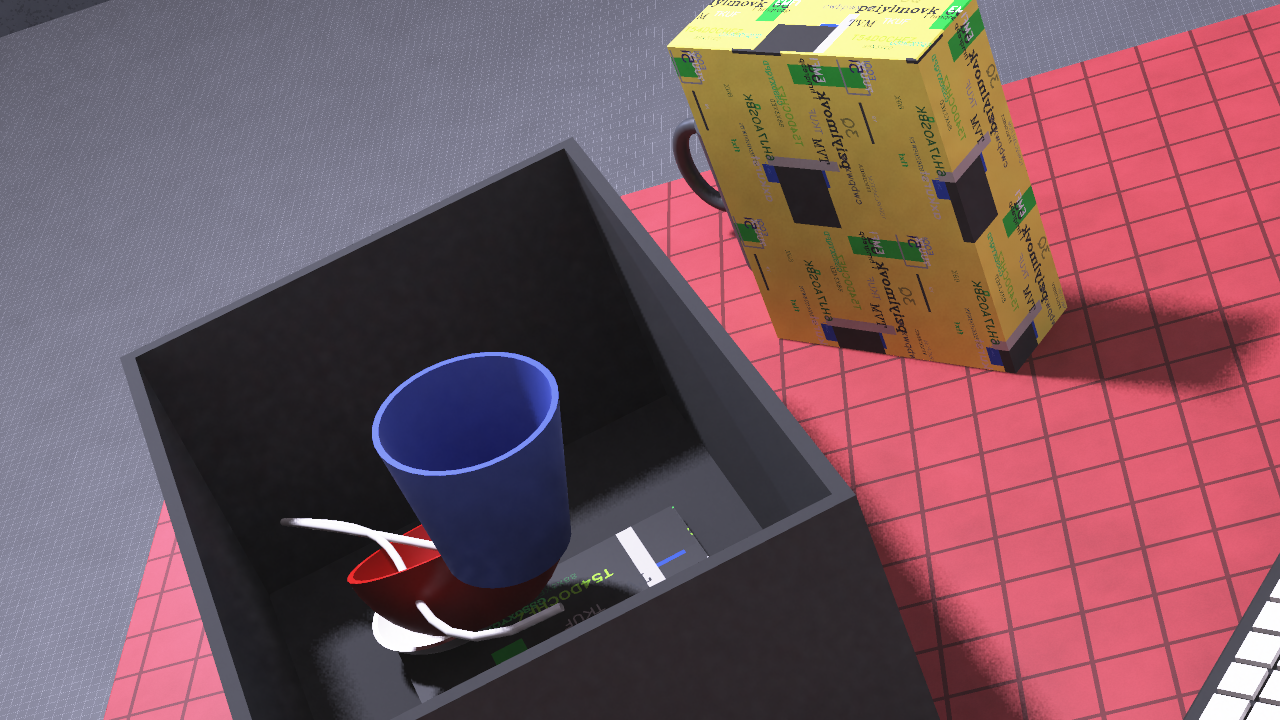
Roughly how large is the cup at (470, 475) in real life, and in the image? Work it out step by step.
True size ~ 10.4 cm
Edge pixels: (460, 356), (481, 587)
Size in pixels = sqrt((481 - 460)**2 + (587 - 356)**2) = 232 px
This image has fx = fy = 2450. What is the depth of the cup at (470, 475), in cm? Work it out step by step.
Distance = focal length * true size / size in pixels = 2450 * 10.4 / 232 = 109.8 cm
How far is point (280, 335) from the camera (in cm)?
127.2
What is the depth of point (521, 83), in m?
3.290
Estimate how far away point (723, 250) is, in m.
1.473
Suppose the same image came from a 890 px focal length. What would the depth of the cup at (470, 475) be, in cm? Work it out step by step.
Distance = focal length * true size / size in pixels = 890 * 10.4 / 232 = 39.9 cm
